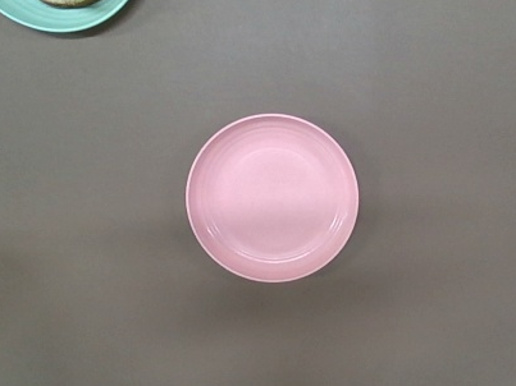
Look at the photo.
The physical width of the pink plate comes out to 19.8 cm.
